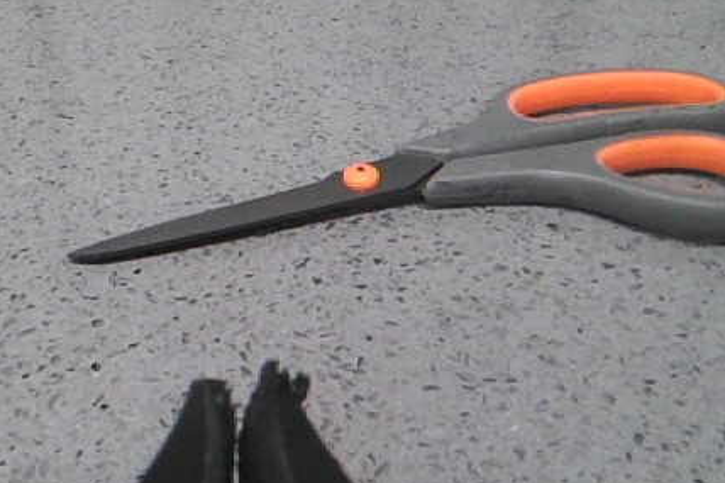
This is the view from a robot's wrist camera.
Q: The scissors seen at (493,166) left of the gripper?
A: Nope
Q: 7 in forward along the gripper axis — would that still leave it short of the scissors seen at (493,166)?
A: Nope
